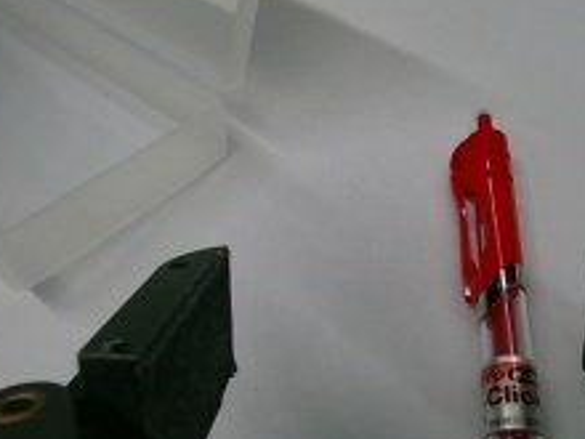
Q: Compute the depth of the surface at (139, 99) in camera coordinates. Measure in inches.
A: 7.7 inches
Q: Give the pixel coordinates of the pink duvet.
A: Can't see any pink duvet
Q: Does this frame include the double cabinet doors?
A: No
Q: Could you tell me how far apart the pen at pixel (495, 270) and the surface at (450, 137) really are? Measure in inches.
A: 2.1 inches
